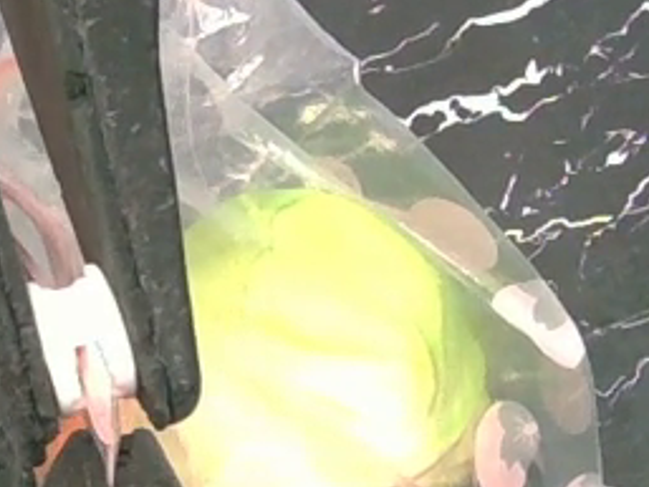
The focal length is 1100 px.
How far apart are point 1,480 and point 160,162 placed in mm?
387

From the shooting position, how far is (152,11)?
0.11m

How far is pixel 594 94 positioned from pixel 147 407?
0.41 m

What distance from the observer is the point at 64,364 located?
0.378 ft

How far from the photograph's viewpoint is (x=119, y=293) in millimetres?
115

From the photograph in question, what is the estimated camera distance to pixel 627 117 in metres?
0.49

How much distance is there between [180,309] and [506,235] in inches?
14.25

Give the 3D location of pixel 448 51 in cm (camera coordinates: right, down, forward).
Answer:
(5.4, -8.8, 52.9)

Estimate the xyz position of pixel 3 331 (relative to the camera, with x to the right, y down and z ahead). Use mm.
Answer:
(-33, 9, 110)

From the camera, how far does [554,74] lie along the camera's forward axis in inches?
20.10

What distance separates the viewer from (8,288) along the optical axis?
0.363 ft

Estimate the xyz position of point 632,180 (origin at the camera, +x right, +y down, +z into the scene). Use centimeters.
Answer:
(12.2, -2.5, 47.6)

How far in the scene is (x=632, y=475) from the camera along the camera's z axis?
416mm

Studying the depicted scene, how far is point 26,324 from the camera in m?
0.11

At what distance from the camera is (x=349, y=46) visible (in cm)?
54.2
